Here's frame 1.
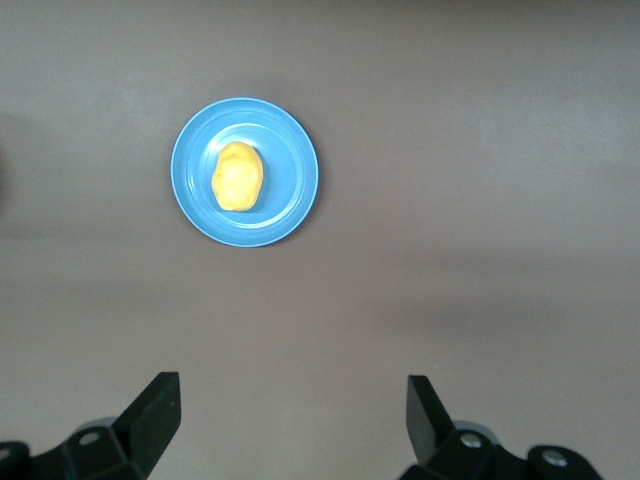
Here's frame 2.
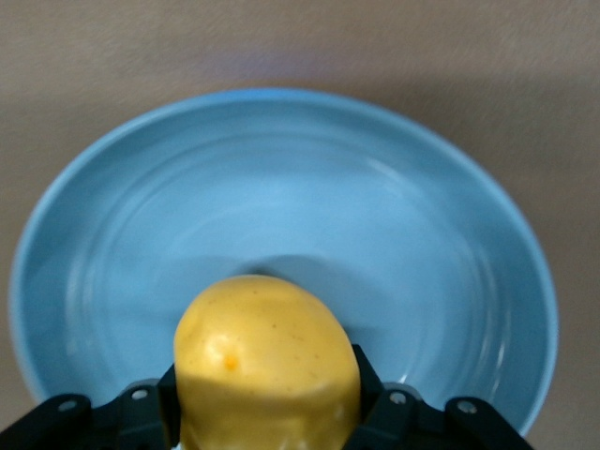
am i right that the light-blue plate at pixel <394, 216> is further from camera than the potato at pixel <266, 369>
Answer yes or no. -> Yes.
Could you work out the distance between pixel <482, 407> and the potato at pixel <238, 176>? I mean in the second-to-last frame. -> approx 50.5 cm
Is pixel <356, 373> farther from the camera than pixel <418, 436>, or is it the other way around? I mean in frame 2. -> Pixel <356, 373>.
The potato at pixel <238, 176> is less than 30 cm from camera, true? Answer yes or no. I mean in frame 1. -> No.
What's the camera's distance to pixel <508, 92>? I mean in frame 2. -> Roughly 12.2 cm.
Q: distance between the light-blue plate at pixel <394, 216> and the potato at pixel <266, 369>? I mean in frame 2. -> My estimate is 7.1 cm.
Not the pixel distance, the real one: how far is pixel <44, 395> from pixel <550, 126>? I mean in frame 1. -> Around 85.1 cm.
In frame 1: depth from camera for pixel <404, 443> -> Estimated at 61.0 cm.
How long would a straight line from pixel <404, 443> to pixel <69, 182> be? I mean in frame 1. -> Just about 63.8 cm.
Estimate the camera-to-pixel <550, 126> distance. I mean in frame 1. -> 52.9 cm from the camera.
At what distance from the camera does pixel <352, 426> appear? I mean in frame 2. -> 11.6 cm from the camera.
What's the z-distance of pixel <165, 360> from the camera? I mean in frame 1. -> It's about 58.8 cm away.
